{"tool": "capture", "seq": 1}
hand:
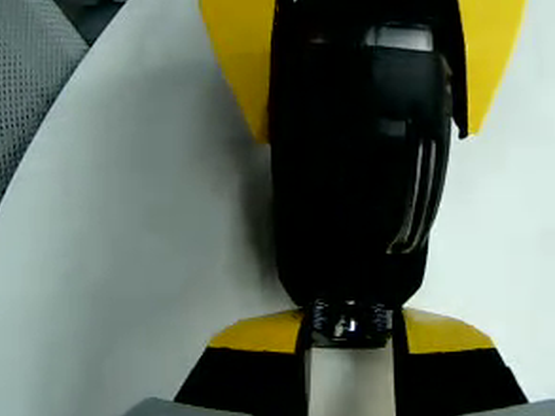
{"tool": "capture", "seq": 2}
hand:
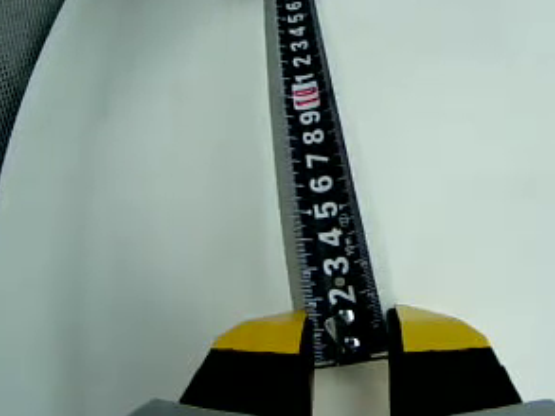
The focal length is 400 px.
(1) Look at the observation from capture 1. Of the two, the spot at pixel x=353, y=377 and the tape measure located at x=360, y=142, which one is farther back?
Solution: the spot at pixel x=353, y=377
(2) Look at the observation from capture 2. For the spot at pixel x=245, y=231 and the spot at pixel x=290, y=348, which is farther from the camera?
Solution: the spot at pixel x=245, y=231
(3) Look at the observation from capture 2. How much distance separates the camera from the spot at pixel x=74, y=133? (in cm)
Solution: 18.6 cm
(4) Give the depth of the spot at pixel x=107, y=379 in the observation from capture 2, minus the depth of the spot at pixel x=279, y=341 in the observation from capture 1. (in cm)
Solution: 4.5 cm
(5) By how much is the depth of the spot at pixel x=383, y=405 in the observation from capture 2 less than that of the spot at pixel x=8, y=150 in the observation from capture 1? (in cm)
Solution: 7.2 cm
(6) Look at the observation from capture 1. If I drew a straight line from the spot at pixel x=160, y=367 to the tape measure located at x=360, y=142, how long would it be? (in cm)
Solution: 10.5 cm
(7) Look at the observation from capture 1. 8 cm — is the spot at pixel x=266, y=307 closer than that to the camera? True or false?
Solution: false
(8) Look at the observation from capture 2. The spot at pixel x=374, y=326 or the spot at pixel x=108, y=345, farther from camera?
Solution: the spot at pixel x=108, y=345
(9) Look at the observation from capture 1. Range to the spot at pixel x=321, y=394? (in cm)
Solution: 12.4 cm
